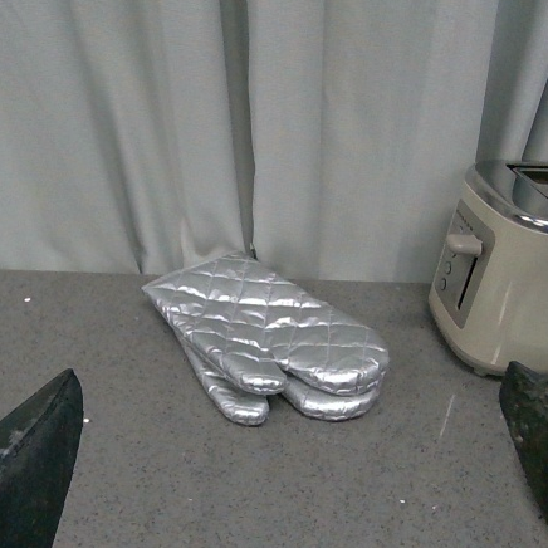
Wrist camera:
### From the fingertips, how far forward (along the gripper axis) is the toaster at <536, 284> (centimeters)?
31.3 centimeters

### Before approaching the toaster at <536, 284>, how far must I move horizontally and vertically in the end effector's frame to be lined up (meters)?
right by 0.260 meters / down by 0.155 meters

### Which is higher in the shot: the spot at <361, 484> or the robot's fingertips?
the robot's fingertips

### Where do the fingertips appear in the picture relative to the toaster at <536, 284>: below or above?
below

